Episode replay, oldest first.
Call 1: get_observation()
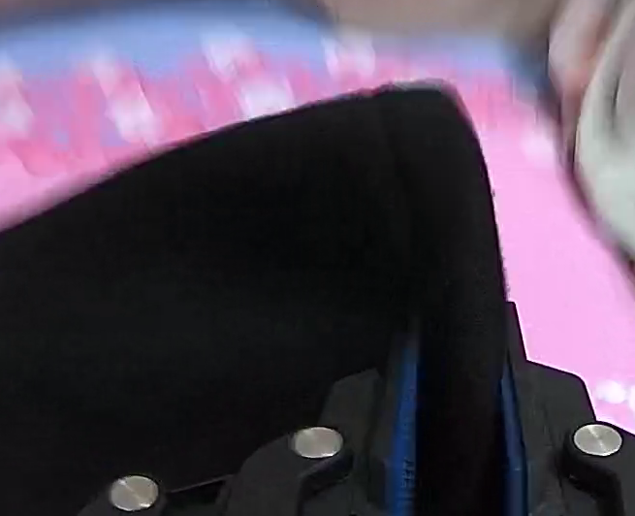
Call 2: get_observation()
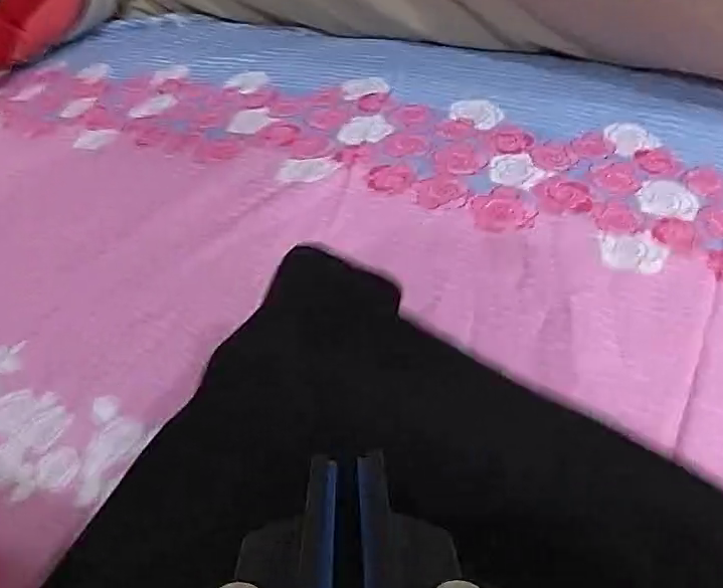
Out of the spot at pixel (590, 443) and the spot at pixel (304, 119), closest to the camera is the spot at pixel (590, 443).
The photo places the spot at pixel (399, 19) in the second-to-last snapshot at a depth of 412 mm.
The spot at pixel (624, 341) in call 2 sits 247 mm from the camera.
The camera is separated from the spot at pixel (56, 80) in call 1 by 358 mm.
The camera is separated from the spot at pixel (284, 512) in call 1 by 65 mm.
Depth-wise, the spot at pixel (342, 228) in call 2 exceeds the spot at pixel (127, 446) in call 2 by 89 mm.
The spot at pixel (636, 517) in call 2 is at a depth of 174 mm.
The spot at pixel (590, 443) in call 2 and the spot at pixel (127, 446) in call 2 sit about 175 mm from each other.
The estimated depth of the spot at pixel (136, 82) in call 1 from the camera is 355 mm.
